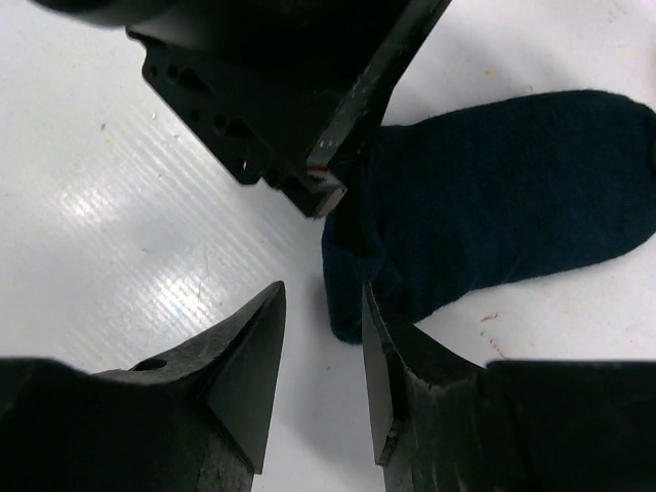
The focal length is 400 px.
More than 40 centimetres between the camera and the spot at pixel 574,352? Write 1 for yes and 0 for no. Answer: 0
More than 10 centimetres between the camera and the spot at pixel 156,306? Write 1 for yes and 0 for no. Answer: 1
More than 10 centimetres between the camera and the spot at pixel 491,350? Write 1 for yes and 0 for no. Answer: 1
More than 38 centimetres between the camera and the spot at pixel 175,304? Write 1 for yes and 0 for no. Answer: 0
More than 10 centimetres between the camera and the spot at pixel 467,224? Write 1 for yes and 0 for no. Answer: 1
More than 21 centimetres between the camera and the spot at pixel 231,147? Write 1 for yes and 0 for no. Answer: 0
